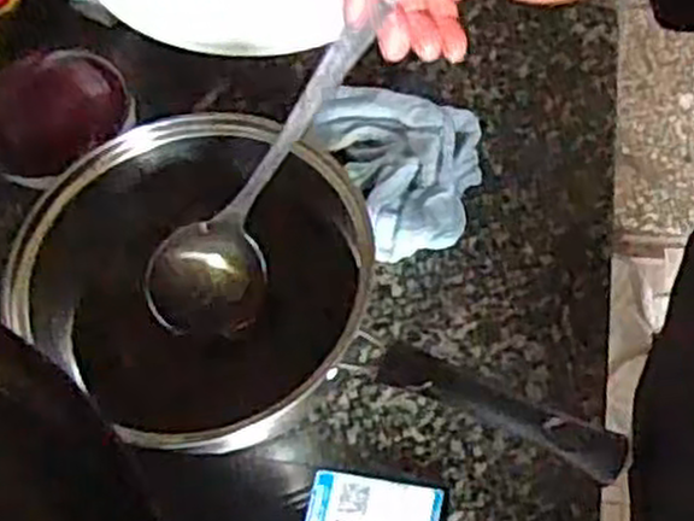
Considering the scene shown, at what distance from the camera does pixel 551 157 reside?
594 millimetres

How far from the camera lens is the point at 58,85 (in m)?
0.594

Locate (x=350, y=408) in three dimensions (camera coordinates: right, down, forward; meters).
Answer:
(0.002, 0.083, 0.536)

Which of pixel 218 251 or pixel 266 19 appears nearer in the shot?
pixel 218 251

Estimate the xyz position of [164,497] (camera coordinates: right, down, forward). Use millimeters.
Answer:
(-102, 134, 551)

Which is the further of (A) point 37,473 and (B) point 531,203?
(B) point 531,203

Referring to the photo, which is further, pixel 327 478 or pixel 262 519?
pixel 262 519

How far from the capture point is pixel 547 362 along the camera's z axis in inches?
21.04

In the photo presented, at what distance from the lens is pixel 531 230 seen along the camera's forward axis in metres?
0.572

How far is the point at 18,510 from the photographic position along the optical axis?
51.5 cm

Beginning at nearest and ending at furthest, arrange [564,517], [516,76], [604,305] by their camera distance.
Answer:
1. [564,517]
2. [604,305]
3. [516,76]

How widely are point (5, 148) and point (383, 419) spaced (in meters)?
0.276

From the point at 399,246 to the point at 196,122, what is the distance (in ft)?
0.447

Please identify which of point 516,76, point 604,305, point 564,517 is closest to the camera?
point 564,517

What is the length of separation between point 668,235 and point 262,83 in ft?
3.095

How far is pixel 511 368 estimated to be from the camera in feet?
1.758

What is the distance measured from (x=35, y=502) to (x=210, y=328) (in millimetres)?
130

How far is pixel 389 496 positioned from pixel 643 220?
1.034 m

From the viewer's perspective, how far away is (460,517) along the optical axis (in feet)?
1.648

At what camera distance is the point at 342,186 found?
496 mm

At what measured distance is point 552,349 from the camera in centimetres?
53.8

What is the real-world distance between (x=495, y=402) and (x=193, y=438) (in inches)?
5.53

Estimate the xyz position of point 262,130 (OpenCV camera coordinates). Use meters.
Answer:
(-0.046, -0.072, 0.526)
